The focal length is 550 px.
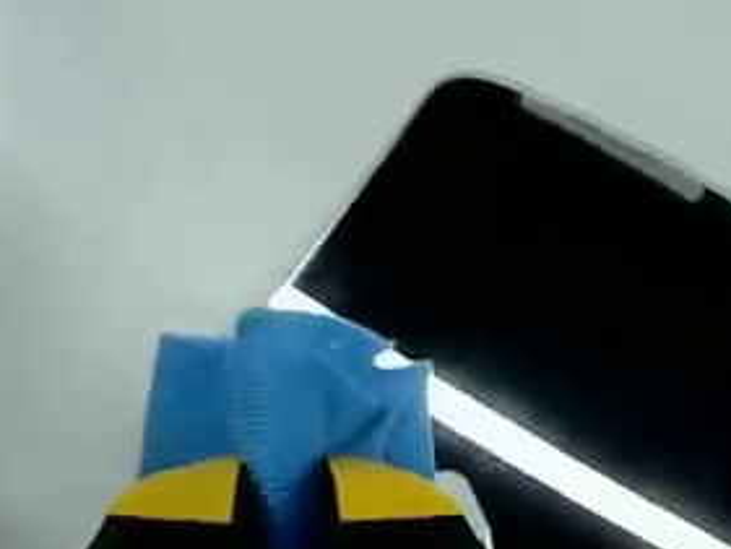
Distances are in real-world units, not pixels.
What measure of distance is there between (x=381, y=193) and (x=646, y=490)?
0.115m

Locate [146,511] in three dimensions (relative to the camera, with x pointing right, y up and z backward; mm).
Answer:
(-35, -42, -82)

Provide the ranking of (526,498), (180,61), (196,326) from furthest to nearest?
1. (180,61)
2. (196,326)
3. (526,498)

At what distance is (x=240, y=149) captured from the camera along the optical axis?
18.1 cm

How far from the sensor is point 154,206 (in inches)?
6.86

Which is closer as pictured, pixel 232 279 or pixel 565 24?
pixel 232 279

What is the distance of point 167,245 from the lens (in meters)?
0.167

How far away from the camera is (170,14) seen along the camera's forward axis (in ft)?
0.715

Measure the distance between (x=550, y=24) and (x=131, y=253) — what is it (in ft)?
0.589

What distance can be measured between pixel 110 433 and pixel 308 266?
0.251 feet

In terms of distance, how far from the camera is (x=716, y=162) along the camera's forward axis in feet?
0.535

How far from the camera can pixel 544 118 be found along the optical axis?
170 millimetres

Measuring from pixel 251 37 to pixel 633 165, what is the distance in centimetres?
15.3

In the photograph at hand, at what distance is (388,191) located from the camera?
0.164 meters

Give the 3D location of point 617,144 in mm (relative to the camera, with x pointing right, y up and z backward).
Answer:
(85, 40, -164)

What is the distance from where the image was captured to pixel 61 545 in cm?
12.9

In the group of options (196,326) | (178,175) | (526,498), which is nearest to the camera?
(526,498)

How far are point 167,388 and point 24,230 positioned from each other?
0.326 feet

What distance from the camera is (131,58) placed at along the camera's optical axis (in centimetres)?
20.8

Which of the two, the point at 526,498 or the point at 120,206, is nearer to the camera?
the point at 526,498

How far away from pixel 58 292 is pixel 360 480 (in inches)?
4.89

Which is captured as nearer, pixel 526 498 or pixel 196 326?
pixel 526 498

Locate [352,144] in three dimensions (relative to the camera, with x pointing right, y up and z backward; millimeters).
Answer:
(-4, 43, -177)
